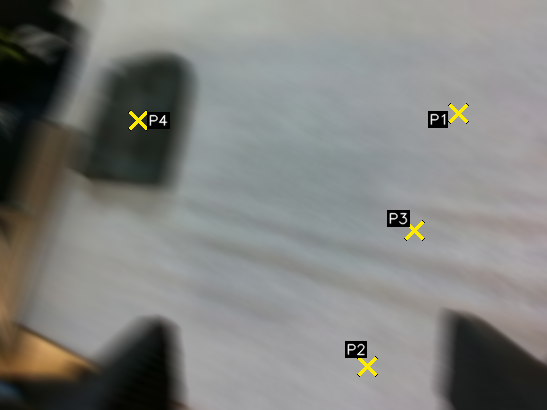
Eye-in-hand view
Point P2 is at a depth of 40.1 cm.
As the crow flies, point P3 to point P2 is 11.2 cm.
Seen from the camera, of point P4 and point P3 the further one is point P4.
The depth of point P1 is 41.1 cm.
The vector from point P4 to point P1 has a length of 35.8 cm.
